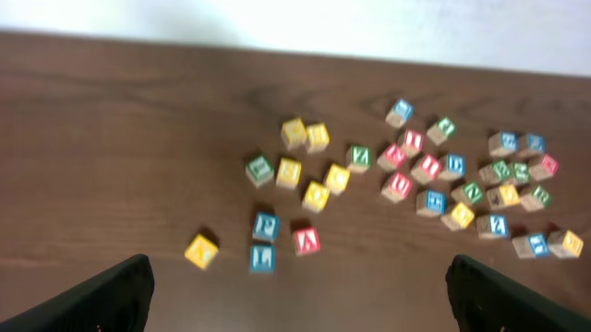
point (224, 284) z-depth (centimeters) = 39.2
point (417, 100) to point (260, 32) dist (centimeters) = 30.5
point (417, 100) z-depth (centimeters) = 55.0
point (548, 247) depth value (centimeters) = 48.8
point (260, 32) or point (195, 275) in front = point (195, 275)
